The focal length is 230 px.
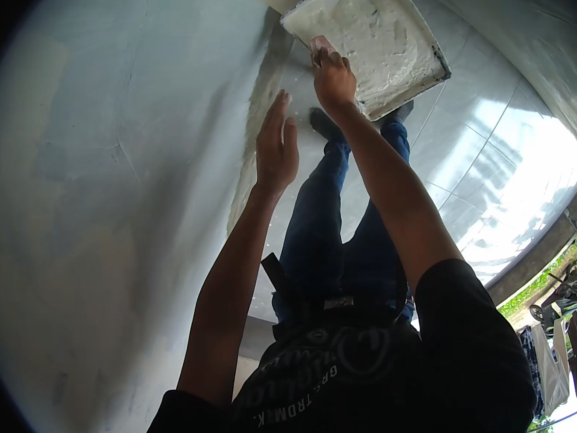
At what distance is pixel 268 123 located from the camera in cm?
31.8

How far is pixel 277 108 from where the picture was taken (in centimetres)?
31.5

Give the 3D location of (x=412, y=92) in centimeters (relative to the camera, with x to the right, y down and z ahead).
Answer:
(30.3, -31.8, 44.5)

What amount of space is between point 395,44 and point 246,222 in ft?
1.677

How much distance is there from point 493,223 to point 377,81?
2151 millimetres

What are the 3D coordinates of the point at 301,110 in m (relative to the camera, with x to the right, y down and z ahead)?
(0.051, -0.492, 0.968)

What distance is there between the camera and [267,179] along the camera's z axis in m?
0.338

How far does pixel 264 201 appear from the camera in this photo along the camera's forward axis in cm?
33.6

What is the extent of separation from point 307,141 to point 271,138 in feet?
2.601

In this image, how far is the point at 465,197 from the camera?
105.1 centimetres

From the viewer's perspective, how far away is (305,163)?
3.633ft

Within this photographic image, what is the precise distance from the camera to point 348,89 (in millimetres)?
354

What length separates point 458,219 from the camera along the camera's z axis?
114.7 centimetres

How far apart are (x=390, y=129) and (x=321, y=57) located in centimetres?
56.7

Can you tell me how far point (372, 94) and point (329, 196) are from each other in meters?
0.329

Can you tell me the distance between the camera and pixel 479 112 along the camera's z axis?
0.747 m

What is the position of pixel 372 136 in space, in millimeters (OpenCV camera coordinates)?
(132, -130, 328)
